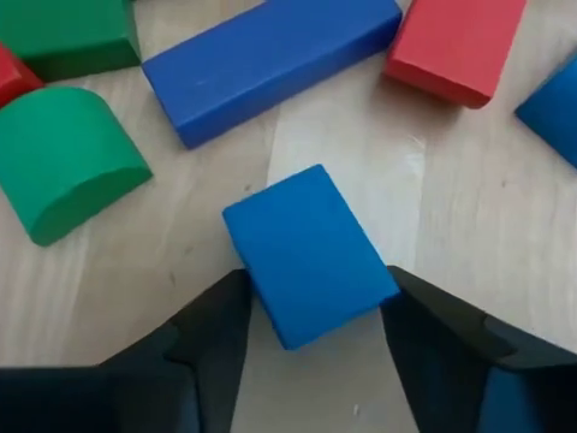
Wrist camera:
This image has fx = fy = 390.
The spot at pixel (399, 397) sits 0.106 m from the camera.
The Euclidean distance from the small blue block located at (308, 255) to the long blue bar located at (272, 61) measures 0.056 m.
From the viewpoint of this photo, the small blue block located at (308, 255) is 0.091 m away.
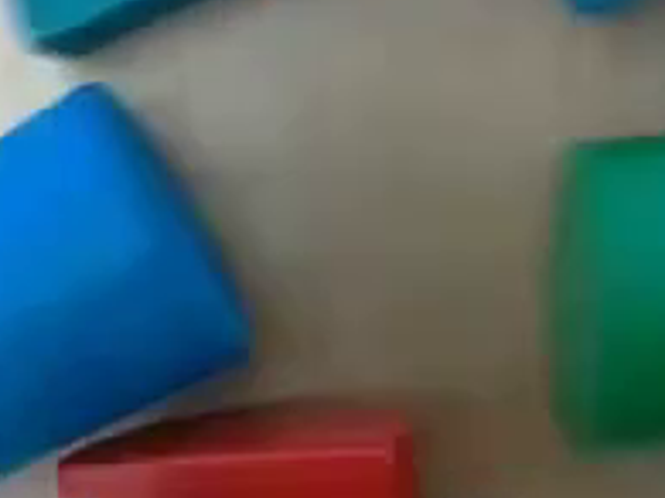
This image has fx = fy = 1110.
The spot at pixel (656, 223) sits 0.097 m from the camera.
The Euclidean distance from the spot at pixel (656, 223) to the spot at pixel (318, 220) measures 0.038 m.
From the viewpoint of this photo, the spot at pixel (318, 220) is 0.123 m away.
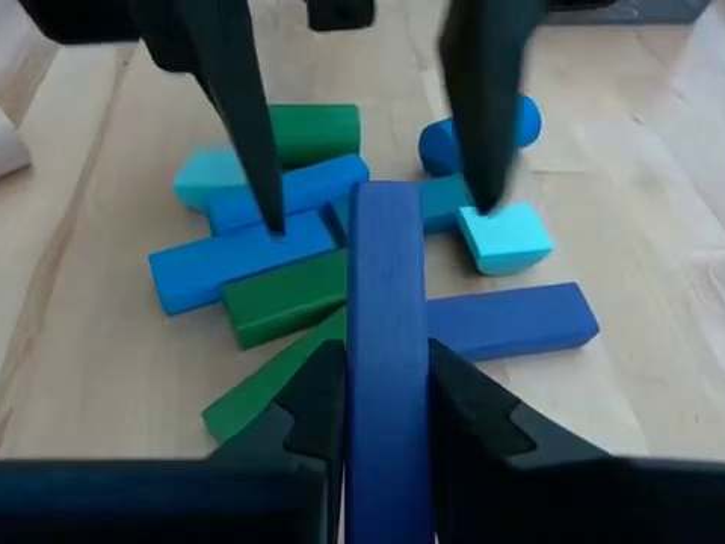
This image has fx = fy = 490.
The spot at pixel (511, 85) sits 0.110 m from the camera.
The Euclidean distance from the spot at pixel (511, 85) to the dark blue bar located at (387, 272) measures 0.052 m.
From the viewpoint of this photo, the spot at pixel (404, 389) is 0.088 m away.
